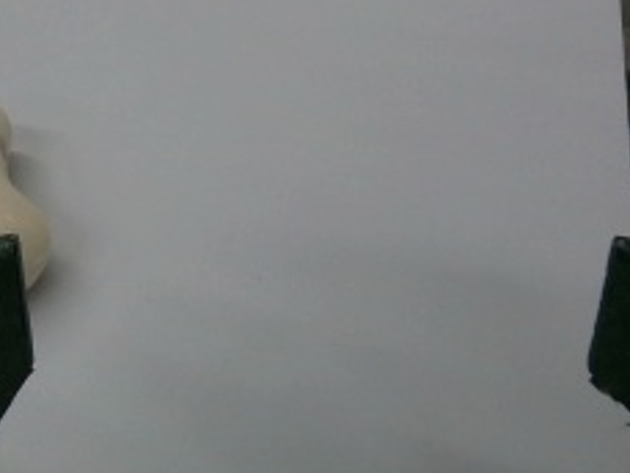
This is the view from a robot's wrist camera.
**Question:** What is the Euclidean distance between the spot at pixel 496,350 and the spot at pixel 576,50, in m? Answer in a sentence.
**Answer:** The segment joining the spot at pixel 496,350 and the spot at pixel 576,50 has a length of 0.154 meters.

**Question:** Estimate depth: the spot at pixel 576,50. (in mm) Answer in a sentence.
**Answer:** The spot at pixel 576,50 lies at roughly 247 millimeters from the camera.

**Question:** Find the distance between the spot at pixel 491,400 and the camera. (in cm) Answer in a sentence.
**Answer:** In camera coordinates, the spot at pixel 491,400 has a depth of 13.9 centimeters.

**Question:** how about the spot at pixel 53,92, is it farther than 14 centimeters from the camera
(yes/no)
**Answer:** Yes.

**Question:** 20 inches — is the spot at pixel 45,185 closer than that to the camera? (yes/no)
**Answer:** Yes.

